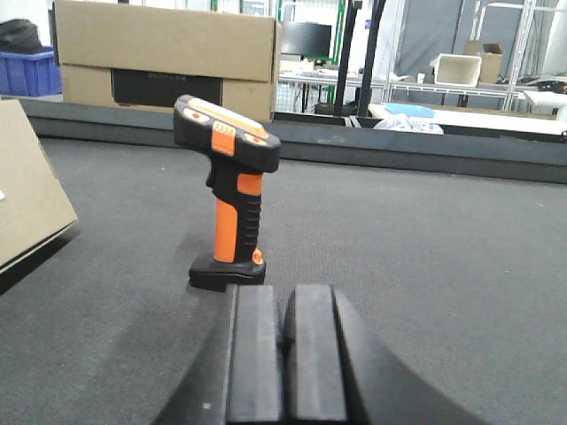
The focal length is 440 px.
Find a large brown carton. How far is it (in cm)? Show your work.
Pixel: (164, 52)
Endpoints: (57, 49), (278, 70)
Span in pixels = sqrt((278 - 57)^2 + (70 - 49)^2) = 222 px
True span ≈ 47.9 cm
Depth = focal length * true span / span in pixels = 440 * 47.9 / 222 = 94.9 cm
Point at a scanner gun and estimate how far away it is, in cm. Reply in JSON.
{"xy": [229, 196], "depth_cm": 42.1}
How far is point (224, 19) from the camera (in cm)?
92.3
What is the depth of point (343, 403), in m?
0.075
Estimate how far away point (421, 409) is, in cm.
6.8
